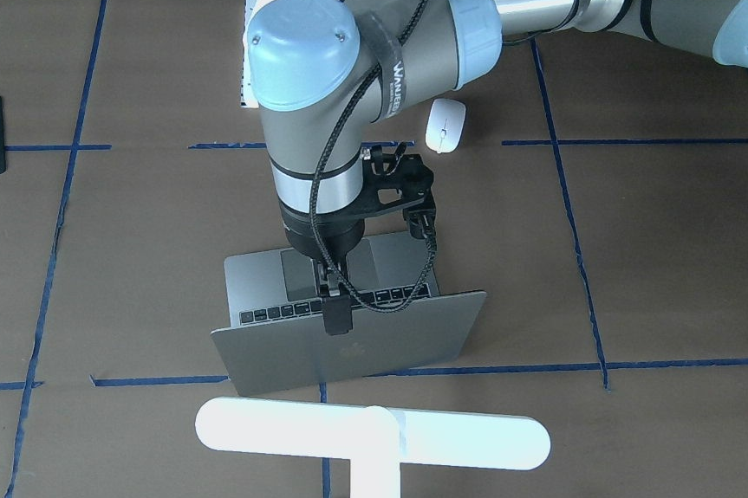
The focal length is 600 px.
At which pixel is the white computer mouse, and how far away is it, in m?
(446, 116), 1.007 m
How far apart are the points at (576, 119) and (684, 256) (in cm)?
30.2
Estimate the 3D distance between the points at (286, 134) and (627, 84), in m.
0.883
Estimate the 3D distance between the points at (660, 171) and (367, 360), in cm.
60.7
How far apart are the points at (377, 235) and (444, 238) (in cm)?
10.3
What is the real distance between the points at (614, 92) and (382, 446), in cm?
90.4
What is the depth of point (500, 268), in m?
0.918
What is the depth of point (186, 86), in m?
1.038
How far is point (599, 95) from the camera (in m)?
1.067
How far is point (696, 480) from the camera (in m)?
0.799
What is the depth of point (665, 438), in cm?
81.7
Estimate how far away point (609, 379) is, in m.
0.851
